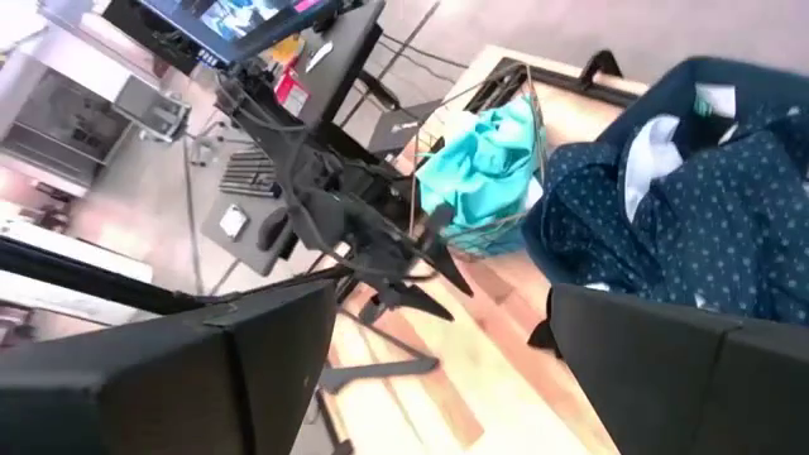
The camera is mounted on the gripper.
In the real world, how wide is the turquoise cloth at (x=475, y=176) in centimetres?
approx. 18.4 cm
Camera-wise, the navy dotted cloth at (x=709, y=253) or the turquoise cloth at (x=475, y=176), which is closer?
the navy dotted cloth
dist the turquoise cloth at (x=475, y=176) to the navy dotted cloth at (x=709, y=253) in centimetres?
approx. 31.6 cm
